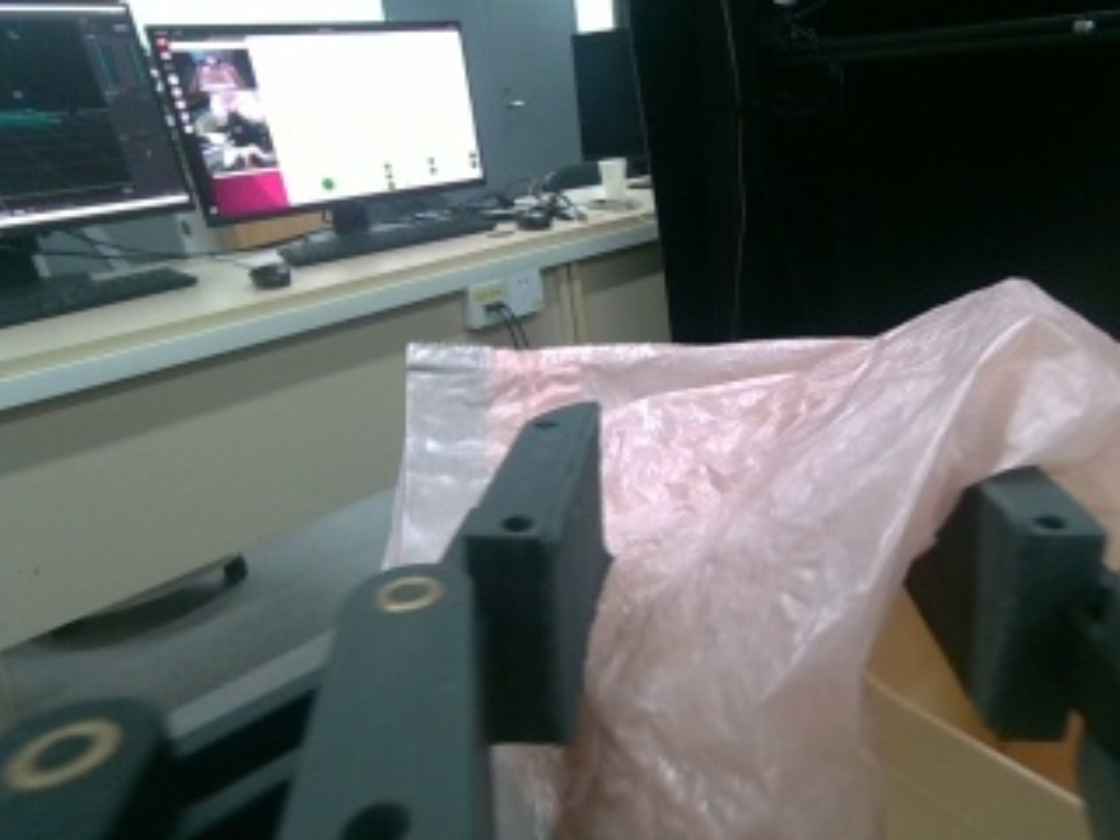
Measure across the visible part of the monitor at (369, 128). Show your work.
Physical size ≈ 59.7 cm
Endpoints: (181, 132), (475, 127)
Size in pixels = √((475 − 181)² + (132 − 127)²) = 294 px
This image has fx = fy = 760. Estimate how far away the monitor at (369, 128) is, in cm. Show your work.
Depth = focal length × physical size / size in pixels = 760 × 59.7 / 294 = 154.3 cm
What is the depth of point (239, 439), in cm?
127.2
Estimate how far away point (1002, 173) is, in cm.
123.0
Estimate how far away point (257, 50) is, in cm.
143.8
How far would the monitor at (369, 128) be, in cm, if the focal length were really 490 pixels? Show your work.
Depth = focal length × physical size / size in pixels = 490 × 59.7 / 294 = 99.5 cm
